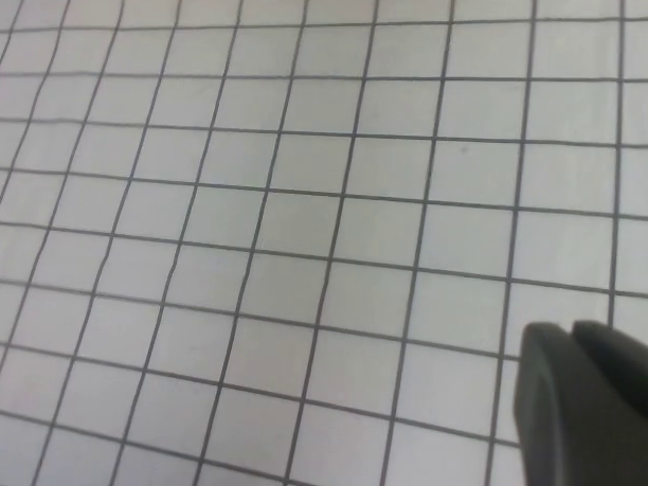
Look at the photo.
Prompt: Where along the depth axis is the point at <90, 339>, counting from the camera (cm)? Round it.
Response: 39 cm or so.

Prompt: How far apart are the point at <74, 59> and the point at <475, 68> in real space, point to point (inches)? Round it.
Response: Approximately 11 in.

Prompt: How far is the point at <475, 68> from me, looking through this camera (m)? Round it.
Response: Roughly 0.38 m.

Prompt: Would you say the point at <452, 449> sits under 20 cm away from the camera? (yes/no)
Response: No

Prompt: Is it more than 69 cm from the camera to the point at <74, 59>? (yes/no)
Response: No

